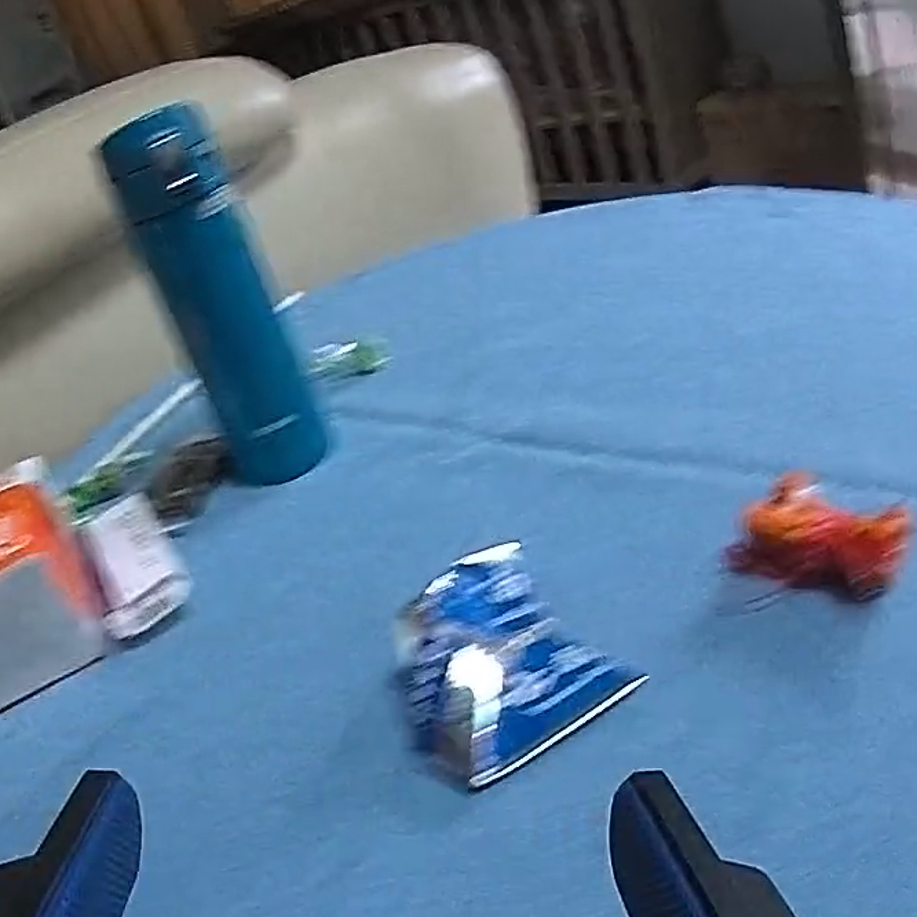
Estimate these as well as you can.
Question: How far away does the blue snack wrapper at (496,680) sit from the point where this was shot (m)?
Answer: 0.307 m.

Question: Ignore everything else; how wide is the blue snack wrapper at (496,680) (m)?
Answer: 0.074 m.

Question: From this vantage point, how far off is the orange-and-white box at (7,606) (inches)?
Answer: 15.2 in.

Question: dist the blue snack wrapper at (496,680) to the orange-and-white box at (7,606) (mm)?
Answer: 237 mm.

